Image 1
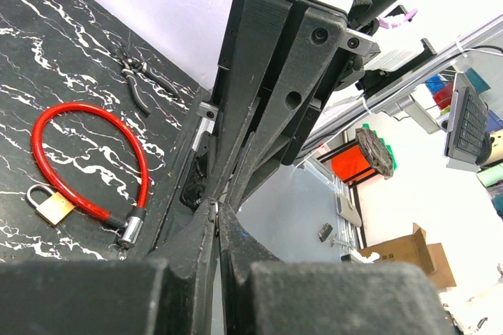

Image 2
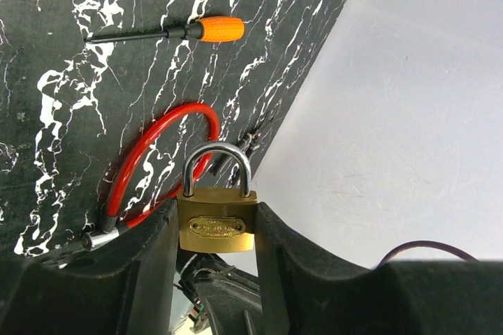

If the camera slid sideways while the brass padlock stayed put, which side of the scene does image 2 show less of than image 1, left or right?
Right
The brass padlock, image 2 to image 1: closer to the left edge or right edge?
Left edge
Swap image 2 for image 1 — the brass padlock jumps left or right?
Left
